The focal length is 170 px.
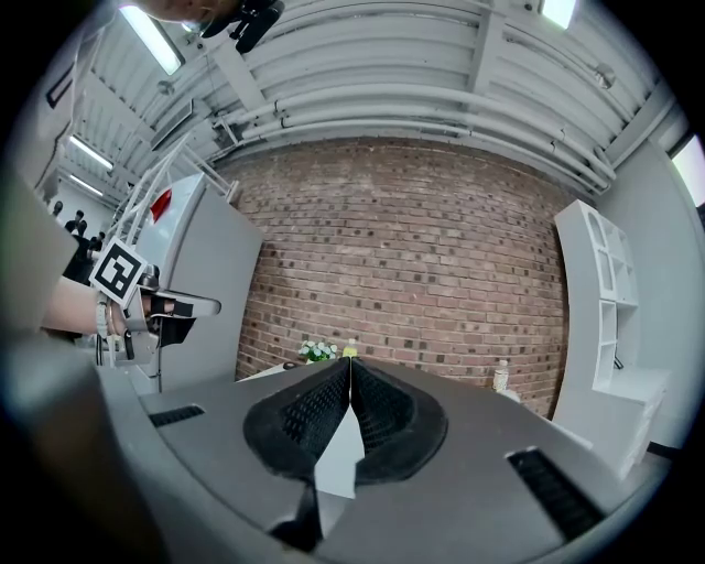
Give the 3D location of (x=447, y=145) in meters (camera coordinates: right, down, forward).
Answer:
(0.779, -1.104, 1.056)

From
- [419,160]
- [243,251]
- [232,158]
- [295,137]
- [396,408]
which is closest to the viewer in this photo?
[396,408]

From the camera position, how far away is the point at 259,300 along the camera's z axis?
97.3 cm

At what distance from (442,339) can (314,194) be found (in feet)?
3.991

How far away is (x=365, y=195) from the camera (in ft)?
3.380

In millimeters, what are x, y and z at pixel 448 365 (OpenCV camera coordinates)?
(494, 449, 743)

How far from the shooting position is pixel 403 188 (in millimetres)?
1004

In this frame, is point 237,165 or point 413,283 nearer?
point 413,283

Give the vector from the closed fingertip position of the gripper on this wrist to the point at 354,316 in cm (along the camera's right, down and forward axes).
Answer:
(0.9, 14.7, 76.5)

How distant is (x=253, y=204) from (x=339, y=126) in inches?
39.64

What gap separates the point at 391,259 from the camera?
0.912m

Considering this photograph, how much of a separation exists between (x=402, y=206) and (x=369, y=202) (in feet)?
0.695

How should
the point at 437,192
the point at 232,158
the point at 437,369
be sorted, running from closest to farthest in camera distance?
1. the point at 437,369
2. the point at 437,192
3. the point at 232,158

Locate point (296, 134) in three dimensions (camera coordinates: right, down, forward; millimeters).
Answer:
(-559, -1416, 1290)

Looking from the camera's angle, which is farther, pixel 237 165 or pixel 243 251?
pixel 237 165

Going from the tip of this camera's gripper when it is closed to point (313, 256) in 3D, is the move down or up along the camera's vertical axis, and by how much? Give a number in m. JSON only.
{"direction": "up", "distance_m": 0.191}

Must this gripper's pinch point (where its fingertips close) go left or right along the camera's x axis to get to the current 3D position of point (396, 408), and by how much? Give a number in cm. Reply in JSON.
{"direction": "right", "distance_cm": 2.7}

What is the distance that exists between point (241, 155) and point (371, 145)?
57.82 inches

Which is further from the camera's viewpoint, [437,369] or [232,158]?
[232,158]

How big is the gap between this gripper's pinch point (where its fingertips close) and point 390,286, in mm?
799

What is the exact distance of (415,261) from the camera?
0.890 m

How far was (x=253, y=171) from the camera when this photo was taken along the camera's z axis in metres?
1.288

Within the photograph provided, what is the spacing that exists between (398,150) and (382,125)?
241mm

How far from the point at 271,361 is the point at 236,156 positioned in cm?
217.1

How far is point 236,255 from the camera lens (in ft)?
2.590

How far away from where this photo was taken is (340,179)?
3.585 ft

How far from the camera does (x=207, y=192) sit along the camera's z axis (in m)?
0.536
